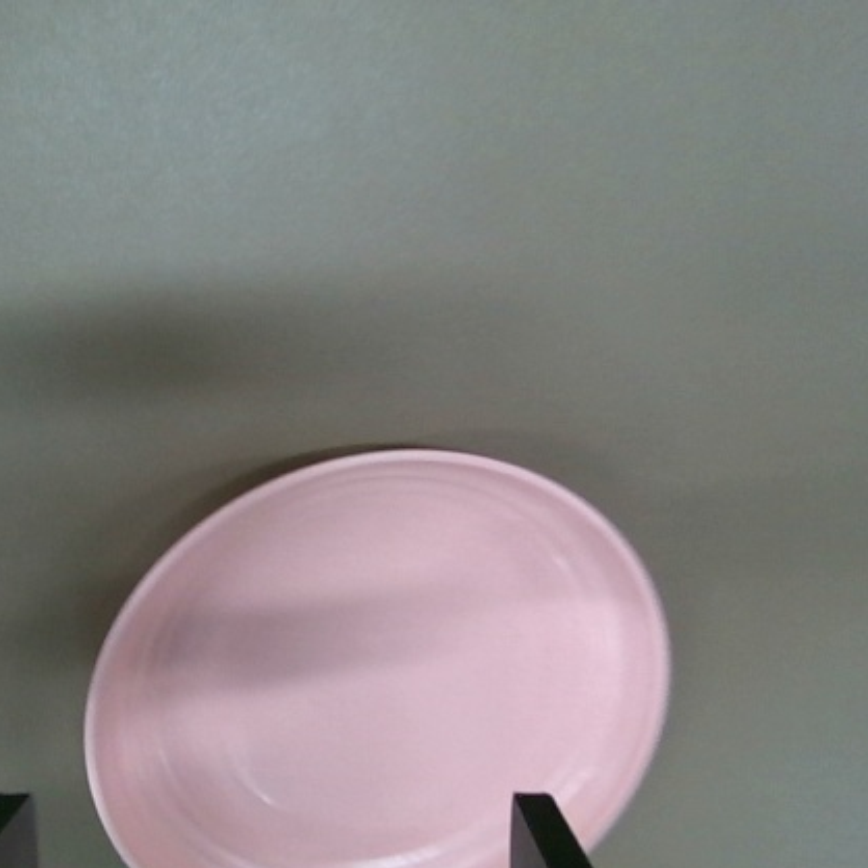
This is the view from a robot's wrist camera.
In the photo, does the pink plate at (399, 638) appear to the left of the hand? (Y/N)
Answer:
N
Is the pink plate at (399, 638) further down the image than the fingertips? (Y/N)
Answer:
N
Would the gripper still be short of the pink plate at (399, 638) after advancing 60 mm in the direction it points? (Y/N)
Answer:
Y
